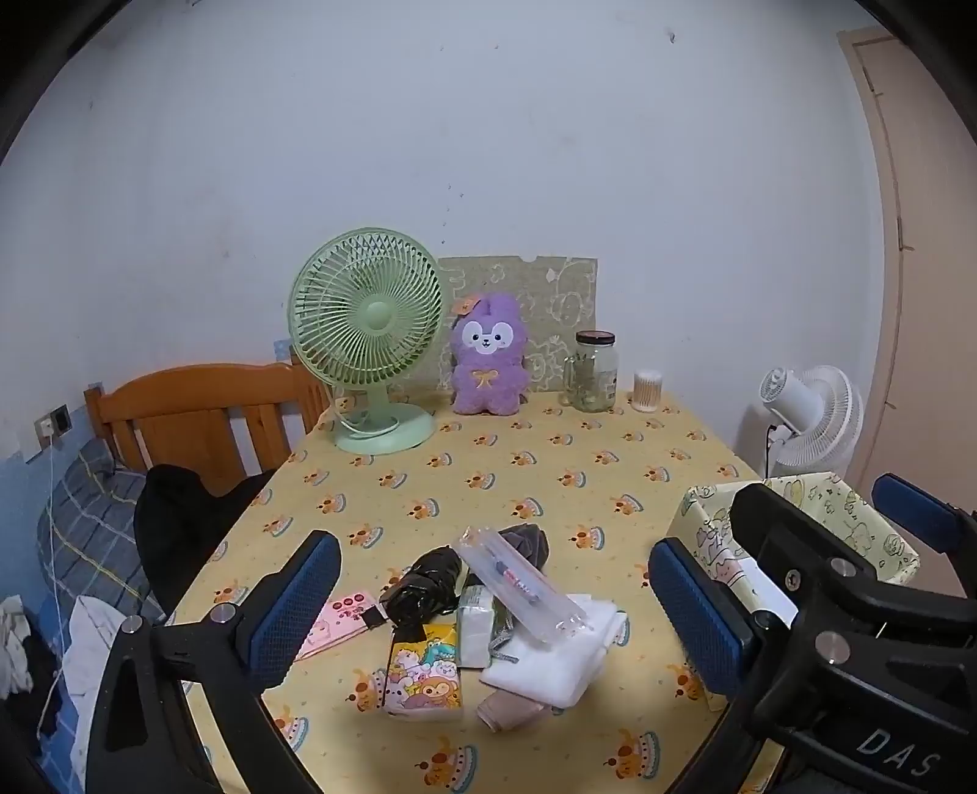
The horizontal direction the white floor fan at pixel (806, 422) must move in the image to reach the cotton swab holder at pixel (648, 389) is left.
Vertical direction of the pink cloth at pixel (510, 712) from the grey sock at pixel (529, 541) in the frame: down
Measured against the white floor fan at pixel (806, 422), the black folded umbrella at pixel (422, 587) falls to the left in the image.
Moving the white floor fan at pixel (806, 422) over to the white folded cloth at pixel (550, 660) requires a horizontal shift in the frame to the left.
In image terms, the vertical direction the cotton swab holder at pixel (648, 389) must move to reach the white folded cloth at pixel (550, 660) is down.
